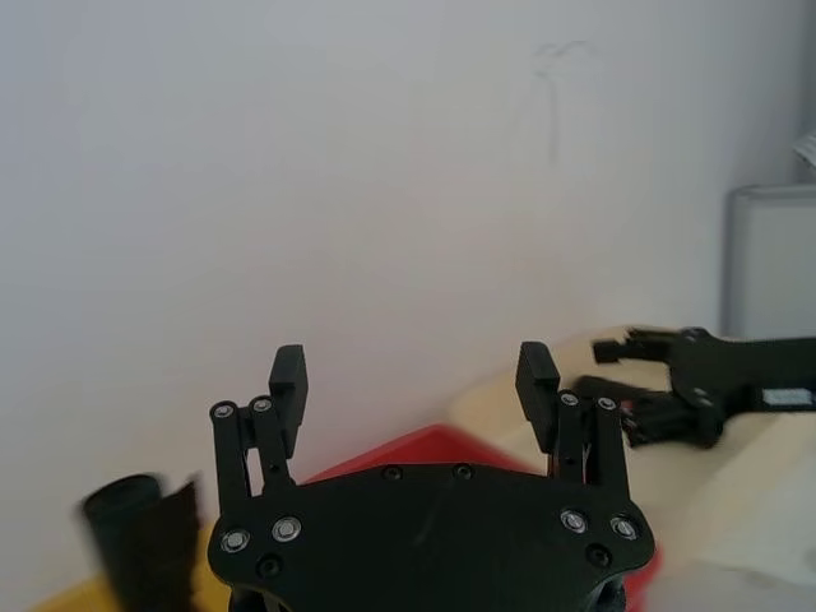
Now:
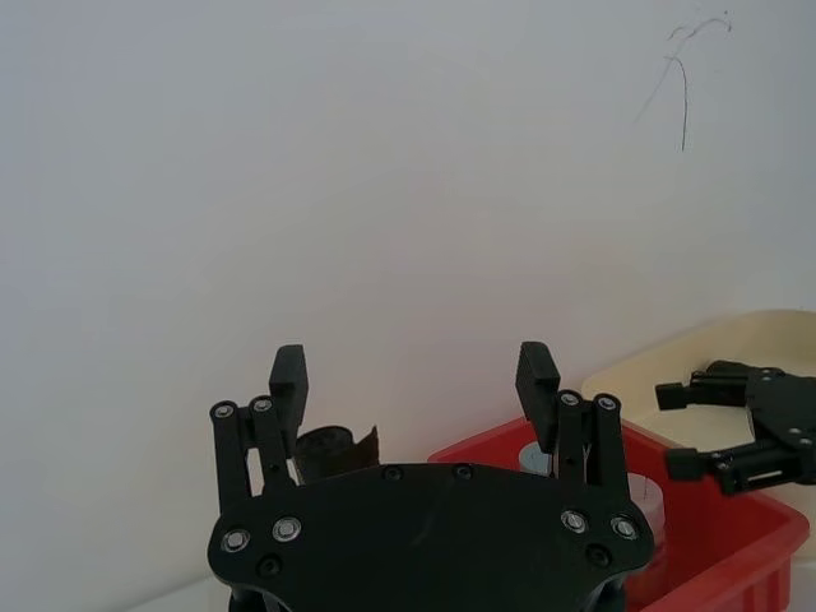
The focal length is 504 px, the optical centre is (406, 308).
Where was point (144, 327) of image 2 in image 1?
out of view
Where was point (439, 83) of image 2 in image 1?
[227, 56]
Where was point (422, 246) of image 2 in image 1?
[202, 254]
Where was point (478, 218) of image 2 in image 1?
[277, 225]
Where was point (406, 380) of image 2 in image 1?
[176, 420]
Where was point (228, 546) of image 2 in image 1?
on the gripper
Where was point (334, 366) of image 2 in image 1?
[67, 406]
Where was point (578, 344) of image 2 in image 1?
[392, 371]
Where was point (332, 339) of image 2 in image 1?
[63, 371]
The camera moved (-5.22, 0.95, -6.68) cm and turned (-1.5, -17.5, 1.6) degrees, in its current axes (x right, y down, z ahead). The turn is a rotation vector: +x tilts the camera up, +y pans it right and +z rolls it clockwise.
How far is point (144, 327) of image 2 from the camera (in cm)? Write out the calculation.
Same point in image 1: out of view, so can't triangulate
Depth by eye ≈ 39.6 cm
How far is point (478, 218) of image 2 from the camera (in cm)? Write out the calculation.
Same point in image 1: (277, 225)
Lens distortion: small
With the camera's turn undone = (277, 225) rotated by (1.5, 17.5, -1.6) degrees = (431, 215)
Shift in x = 431 - 478 = -47 px
Pixels from centre = 431 - 406 = 25 px
Depth = (focal length * move right - pixels from centre * move ahead) / shift = (504 * (-5.22) - 25 * (-6.68)) / (-47) = (-2630.88 - (-167)) / (-47) = -2463.88 / (-47) = 52.4 cm
